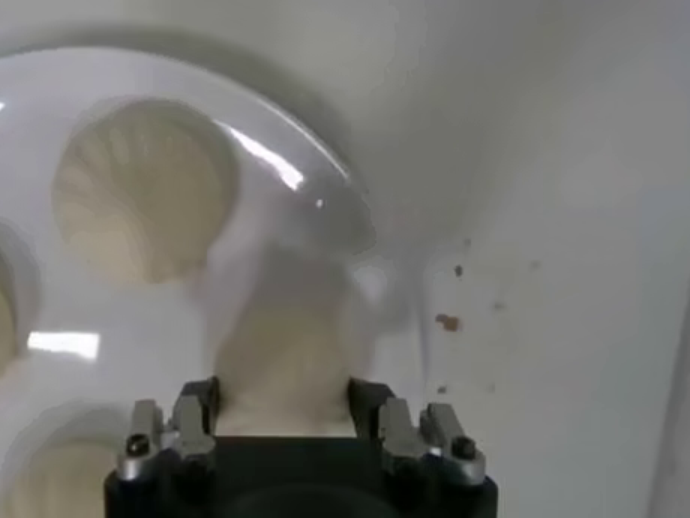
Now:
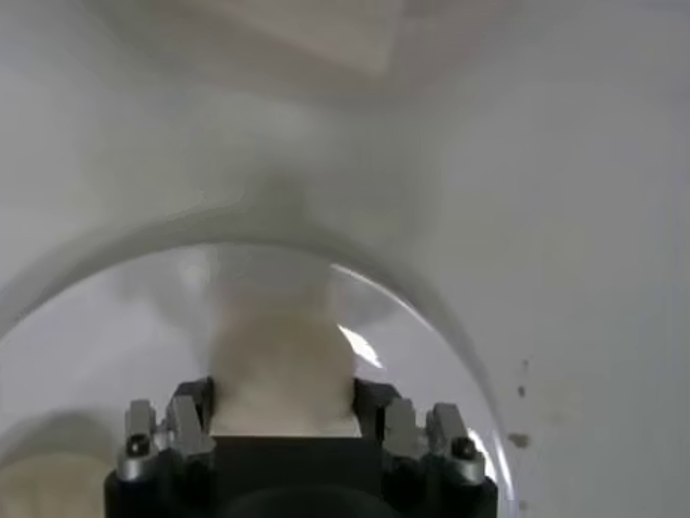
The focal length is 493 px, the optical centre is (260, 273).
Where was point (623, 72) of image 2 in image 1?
out of view
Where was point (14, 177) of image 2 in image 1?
out of view
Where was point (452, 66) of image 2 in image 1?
out of view
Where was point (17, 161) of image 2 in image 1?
out of view
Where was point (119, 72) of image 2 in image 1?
out of view
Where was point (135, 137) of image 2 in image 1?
out of view
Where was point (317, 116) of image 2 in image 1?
out of view
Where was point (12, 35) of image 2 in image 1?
out of view
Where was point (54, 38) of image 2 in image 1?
out of view
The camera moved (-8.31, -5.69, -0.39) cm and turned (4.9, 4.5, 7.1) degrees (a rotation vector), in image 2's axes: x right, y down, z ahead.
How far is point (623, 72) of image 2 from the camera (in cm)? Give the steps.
Same point in image 1: out of view, so can't triangulate
Estimated depth ≈ 33.0 cm
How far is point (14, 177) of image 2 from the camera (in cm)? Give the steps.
Same point in image 1: out of view, so can't triangulate
Estimated depth ≈ 24.9 cm
